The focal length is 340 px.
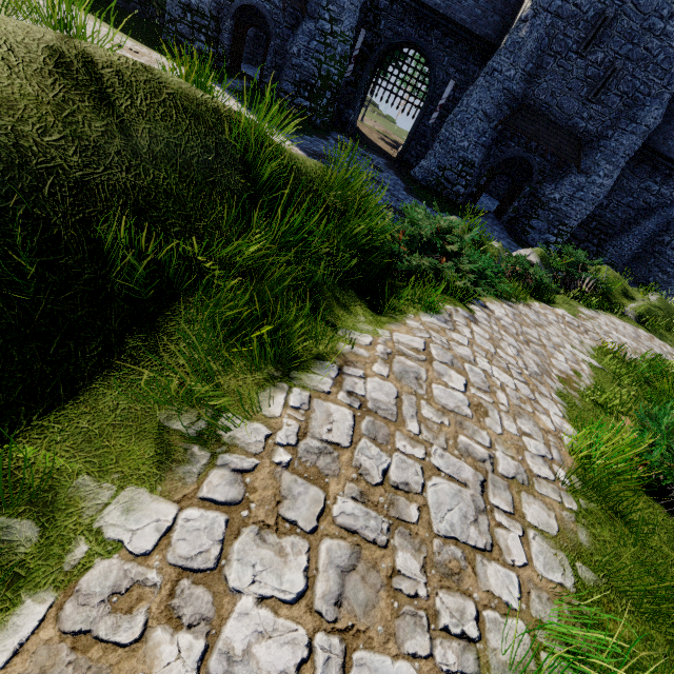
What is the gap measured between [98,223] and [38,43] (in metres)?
1.61

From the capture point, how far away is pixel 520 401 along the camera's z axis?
386 centimetres

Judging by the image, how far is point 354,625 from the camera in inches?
67.8

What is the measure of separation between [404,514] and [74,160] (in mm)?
3324

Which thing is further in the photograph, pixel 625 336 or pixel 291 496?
pixel 625 336

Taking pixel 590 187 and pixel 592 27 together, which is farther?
pixel 590 187

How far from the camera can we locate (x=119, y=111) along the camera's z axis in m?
2.81

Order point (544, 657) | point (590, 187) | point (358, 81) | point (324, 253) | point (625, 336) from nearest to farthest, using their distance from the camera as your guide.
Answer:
point (544, 657) < point (324, 253) < point (625, 336) < point (590, 187) < point (358, 81)

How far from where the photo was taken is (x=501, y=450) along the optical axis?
3.02 m

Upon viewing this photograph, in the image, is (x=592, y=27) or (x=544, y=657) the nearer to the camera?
(x=544, y=657)

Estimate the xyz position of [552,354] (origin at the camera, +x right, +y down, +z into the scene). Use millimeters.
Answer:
(3932, 317, 6152)

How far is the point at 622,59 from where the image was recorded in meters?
19.0

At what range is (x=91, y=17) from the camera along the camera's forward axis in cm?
1852

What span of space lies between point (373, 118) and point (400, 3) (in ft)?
110

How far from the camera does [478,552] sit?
7.33 feet

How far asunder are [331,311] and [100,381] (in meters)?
2.26

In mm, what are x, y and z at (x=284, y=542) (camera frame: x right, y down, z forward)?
(-288, 1137, 1861)

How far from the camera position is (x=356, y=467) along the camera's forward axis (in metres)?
2.31

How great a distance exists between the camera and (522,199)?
79.3ft

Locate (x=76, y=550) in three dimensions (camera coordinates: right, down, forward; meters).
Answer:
(-1.23, 1.00, 1.59)

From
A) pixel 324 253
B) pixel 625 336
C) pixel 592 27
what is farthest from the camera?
pixel 592 27

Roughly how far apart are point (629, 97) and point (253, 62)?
28.2 m

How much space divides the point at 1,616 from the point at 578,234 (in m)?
33.8
